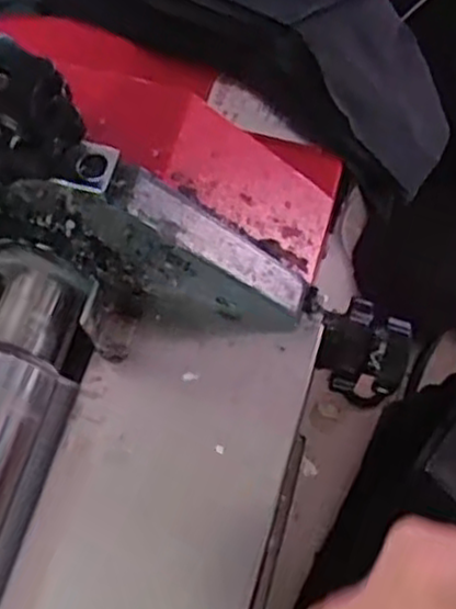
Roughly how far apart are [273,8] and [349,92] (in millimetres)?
62

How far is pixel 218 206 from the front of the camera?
35.3 cm

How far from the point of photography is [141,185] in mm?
319

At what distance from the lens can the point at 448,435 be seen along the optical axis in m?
0.53

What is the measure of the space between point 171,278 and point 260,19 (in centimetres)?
15.0

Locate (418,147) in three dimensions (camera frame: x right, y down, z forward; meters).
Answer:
(0.102, -0.084, 0.430)

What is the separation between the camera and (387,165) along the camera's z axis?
1.373 feet

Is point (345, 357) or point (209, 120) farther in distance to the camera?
point (345, 357)

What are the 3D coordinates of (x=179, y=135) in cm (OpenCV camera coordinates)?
(-2.1, -7.3, 34.5)

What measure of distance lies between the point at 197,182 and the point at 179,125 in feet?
0.09

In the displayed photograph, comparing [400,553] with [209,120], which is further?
[209,120]

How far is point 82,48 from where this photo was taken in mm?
431

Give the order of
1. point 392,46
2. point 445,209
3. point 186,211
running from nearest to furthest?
1. point 186,211
2. point 392,46
3. point 445,209

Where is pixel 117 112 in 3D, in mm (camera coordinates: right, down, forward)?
(-47, -82, 343)

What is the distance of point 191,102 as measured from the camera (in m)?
0.35

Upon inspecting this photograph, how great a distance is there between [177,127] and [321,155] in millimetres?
97

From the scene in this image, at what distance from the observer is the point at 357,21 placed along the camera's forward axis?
416mm

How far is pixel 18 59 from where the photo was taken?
10.68 inches

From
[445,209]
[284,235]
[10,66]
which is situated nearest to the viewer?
[10,66]

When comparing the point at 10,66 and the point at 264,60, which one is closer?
the point at 10,66

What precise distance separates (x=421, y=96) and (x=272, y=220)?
0.419 feet

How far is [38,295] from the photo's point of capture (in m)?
0.35

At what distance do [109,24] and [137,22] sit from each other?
1.5 cm
